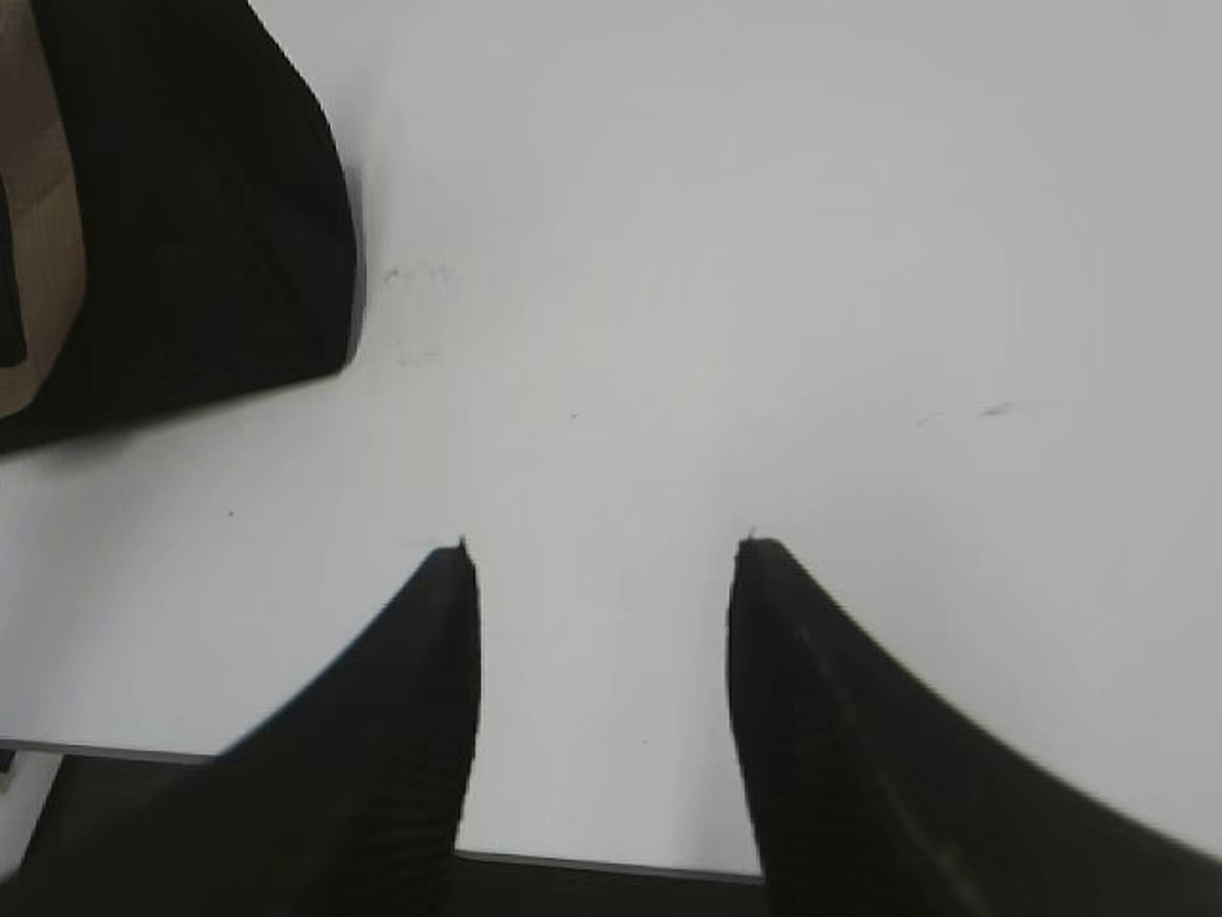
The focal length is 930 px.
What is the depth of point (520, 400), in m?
0.41
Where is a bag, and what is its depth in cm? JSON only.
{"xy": [218, 237], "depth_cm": 37.2}
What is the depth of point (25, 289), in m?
0.37
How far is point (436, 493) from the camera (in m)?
0.39
